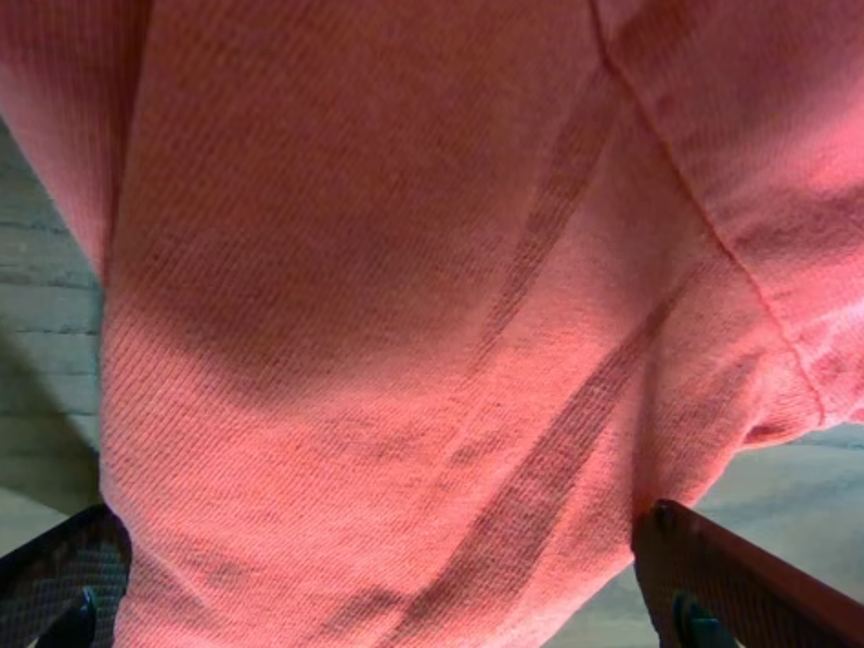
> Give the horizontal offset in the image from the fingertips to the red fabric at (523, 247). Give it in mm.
Maybe 20 mm right.
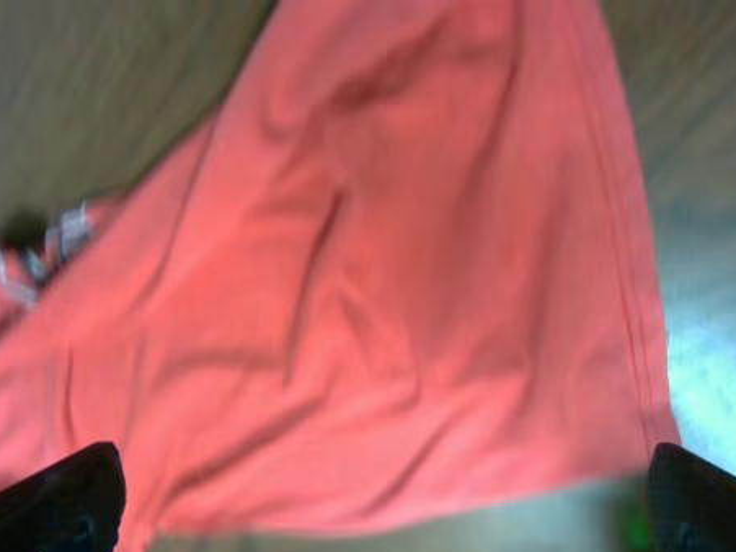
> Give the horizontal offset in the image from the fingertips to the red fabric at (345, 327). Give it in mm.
Maybe 25 mm left.
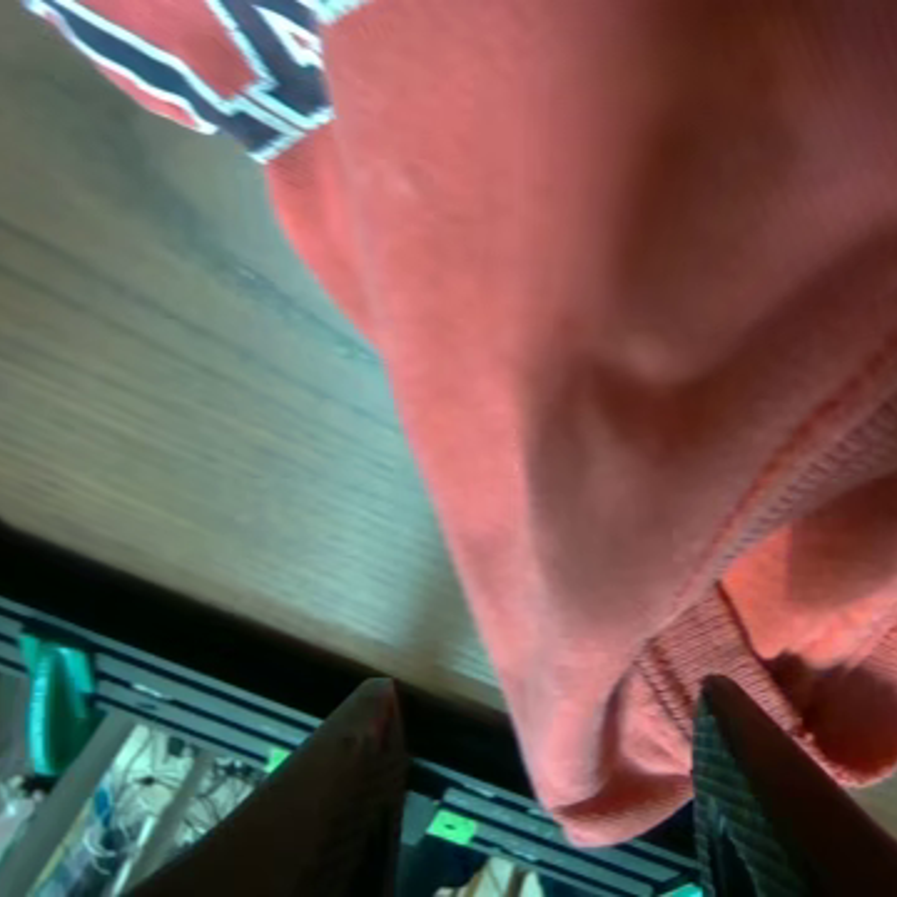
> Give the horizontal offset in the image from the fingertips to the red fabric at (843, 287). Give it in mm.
Maybe 32 mm right.
